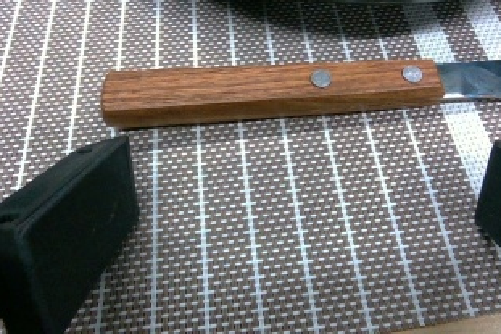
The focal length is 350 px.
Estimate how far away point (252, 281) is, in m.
0.089
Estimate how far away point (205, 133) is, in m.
0.107
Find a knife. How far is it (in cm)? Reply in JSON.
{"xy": [173, 96], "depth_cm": 9.8}
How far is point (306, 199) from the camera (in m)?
0.098
